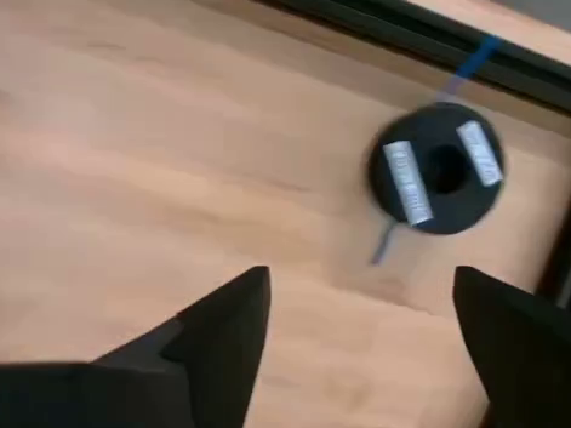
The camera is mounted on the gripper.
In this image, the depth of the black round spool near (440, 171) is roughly 194 mm.
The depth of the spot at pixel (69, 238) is 232 mm.
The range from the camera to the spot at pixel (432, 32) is 197 mm.
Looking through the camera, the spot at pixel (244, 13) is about 209 mm away.
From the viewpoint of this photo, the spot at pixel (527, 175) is 223 mm away.
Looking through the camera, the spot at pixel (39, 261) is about 234 mm away.
